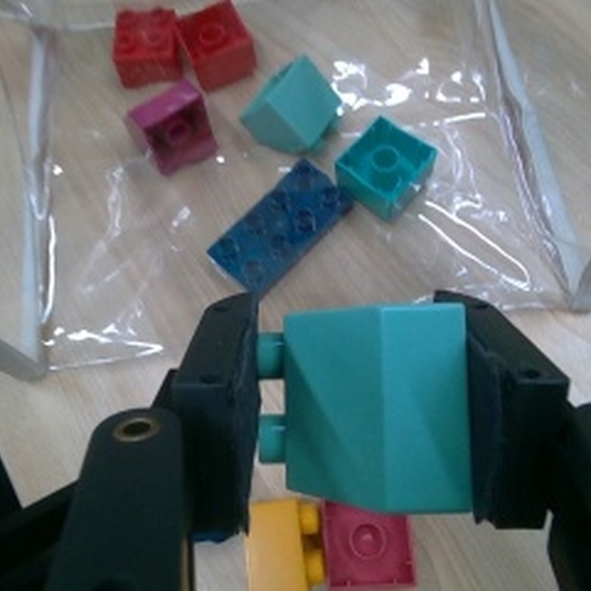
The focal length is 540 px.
1. What does the blue brick located at (296, 213) measure across (cm)?
3.1 centimeters
2. Tell me the distance between the camera and the blue brick located at (296, 213). (in cm)
23.7 centimeters
3. From where this photo was taken, how far away is the teal block located at (289, 116) (cm)?
23.7 centimeters
4. From the image, estimate how long the blue brick located at (296, 213) really is. (in cm)
6.2 centimeters
